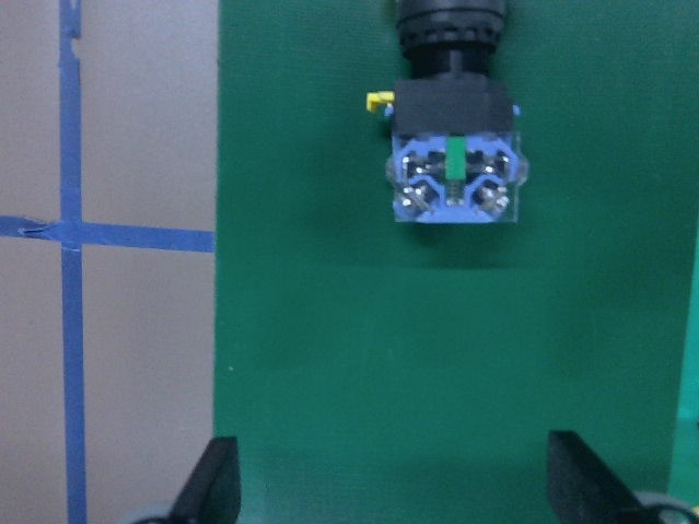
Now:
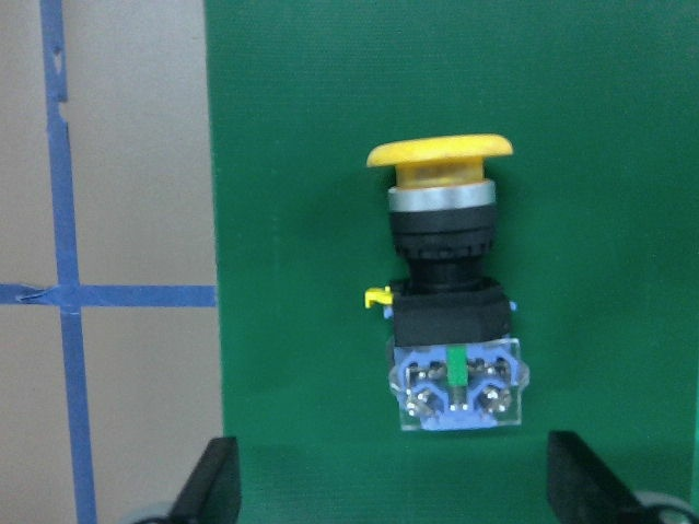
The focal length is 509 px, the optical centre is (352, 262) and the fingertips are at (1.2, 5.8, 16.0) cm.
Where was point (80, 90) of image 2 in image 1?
[93, 27]
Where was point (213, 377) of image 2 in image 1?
[209, 334]
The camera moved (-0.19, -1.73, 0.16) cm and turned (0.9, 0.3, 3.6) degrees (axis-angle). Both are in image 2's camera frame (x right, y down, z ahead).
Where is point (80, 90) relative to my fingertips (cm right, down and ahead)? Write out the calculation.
Same point in image 1: (93, 27)
Lens distortion: small
Without the rotation = (93, 27) rotated by (-0.9, -0.3, -3.6) degrees = (77, 53)
Shift in y = 53 - 90 = -37 px
Pixels from centre = 53 - 262 = -209 px
Depth = (focal length * move down - pixels from centre * move ahead) / shift = (509 * (-1.73) - (-209) * 0.16) / (-37) = (-880.57 - (-33.44)) / (-37) = -847.13 / (-37) = 22.9 cm
Right of the camera = (x - centre x) * depth / focal length = (80 - 352) * 22.9 / 509 = -12.2 cm
Down from the camera = (y - centre y) * depth / focal length = (90 - 262) * 22.9 / 509 = -7.7 cm
Offset = (right, down, depth) - fingertips = (-12.2, -7.7, 22.9) - (1.2, 5.8, 16.0) = (-13.4, -13.5, 6.9) cm
Between the fingers? no
